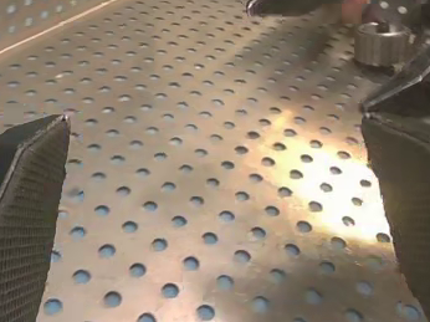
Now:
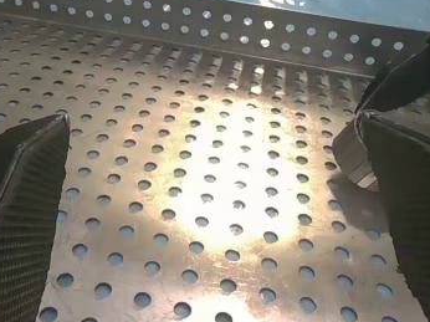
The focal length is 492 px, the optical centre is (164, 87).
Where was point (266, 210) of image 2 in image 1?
hidden
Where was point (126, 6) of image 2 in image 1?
out of view
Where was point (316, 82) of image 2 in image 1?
out of view
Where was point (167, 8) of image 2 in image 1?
out of view
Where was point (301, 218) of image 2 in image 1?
out of view
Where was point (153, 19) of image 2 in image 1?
out of view
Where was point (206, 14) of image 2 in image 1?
out of view
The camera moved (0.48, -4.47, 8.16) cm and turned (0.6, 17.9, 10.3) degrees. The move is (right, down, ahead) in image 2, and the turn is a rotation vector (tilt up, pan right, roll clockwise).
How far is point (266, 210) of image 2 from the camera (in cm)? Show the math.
In image 1: hidden, so can't triangulate
Depth by eye ≈ 22.0 cm
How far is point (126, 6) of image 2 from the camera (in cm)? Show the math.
In image 1: out of view, so can't triangulate
Depth by eye ≈ 36.1 cm
